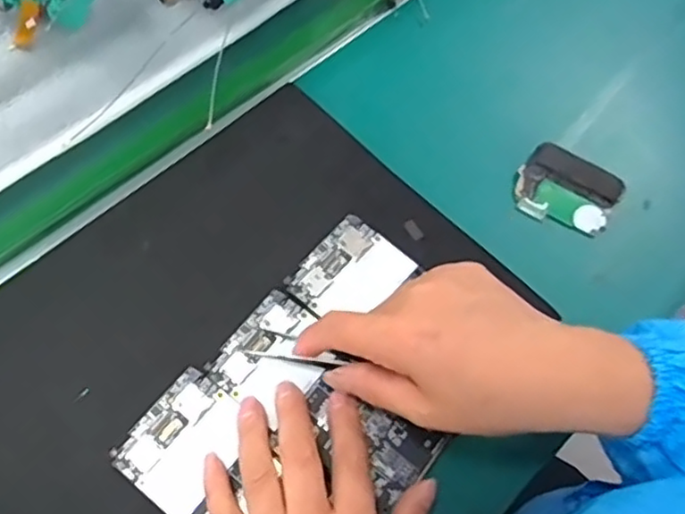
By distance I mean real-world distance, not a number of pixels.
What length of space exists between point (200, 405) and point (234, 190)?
13.9cm

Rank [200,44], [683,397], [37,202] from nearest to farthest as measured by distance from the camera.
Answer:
[683,397] < [37,202] < [200,44]

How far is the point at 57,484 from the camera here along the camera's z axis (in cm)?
33.0

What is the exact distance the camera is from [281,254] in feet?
1.370

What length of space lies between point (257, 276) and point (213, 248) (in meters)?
0.034

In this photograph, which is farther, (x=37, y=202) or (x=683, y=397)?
(x=37, y=202)

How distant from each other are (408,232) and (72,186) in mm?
214

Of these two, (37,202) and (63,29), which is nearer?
(37,202)

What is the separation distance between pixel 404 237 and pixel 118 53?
0.749 feet

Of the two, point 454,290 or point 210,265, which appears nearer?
point 454,290

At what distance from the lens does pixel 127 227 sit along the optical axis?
0.398 m

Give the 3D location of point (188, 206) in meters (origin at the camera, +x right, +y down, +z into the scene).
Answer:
(-0.099, -0.031, 0.410)

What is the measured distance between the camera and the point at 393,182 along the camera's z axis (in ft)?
1.456

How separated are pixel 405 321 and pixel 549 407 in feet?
0.246

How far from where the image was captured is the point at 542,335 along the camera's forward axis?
0.315 metres

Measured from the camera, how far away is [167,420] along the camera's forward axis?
1.140 feet

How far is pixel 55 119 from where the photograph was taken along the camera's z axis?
16.32 inches

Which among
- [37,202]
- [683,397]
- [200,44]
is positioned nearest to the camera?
[683,397]

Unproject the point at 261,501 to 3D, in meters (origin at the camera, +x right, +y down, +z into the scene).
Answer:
(-0.041, 0.119, 0.310)

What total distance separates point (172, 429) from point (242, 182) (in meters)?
0.161

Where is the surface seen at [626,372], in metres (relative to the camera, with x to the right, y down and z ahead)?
(0.130, 0.054, 0.315)

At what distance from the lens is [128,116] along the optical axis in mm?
418

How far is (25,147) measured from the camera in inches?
15.92
